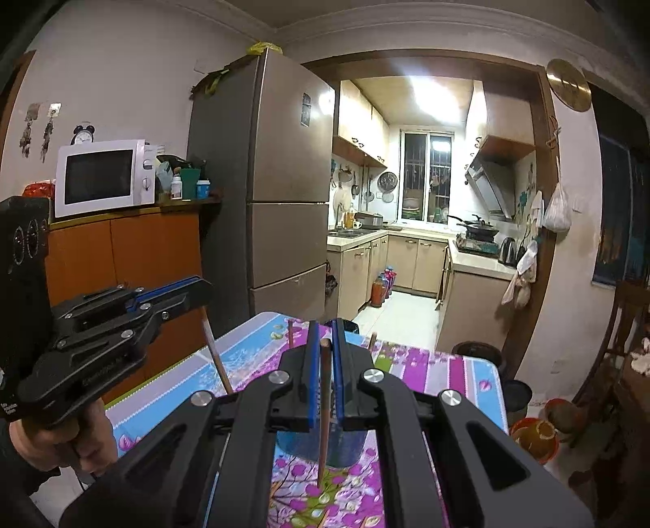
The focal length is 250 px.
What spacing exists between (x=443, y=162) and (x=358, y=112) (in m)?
1.648

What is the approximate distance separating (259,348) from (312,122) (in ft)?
3.399

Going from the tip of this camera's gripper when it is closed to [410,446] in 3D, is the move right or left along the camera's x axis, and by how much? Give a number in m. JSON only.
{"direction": "right", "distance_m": 0.020}

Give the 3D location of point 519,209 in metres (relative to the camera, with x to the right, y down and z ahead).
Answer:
(1.550, -0.476, 1.513)

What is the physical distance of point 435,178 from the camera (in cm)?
313.9

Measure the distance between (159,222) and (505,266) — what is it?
2068 millimetres

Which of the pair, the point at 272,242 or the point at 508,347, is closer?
the point at 272,242

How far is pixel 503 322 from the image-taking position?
1.368 metres

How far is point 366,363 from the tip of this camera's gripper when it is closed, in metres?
0.042

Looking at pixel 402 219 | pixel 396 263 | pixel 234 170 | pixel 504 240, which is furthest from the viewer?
pixel 402 219

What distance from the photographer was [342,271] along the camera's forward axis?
1.892m

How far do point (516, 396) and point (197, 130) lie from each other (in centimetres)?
233.1

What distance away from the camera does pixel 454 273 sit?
1.469m

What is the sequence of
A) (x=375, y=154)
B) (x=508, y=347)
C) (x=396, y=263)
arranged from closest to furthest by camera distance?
(x=508, y=347)
(x=375, y=154)
(x=396, y=263)

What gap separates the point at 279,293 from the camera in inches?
43.96

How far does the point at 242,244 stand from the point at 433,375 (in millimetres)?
827

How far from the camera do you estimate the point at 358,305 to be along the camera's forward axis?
2.394 meters

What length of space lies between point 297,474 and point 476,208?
3.387 m

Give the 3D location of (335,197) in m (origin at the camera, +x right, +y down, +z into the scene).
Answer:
(0.107, -0.814, 2.760)

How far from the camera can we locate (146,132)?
2.841 ft

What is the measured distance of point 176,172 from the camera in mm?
850

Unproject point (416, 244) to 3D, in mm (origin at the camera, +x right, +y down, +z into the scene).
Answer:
(1115, -297, 2938)

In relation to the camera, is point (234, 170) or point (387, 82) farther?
point (387, 82)

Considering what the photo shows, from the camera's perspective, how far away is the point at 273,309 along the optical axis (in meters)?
1.101

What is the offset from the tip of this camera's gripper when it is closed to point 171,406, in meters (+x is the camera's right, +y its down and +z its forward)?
(-0.320, 0.248, 0.255)

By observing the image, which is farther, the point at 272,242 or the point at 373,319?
the point at 373,319

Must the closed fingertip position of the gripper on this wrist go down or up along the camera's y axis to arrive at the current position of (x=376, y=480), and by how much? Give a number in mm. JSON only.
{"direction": "down", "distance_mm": 297}
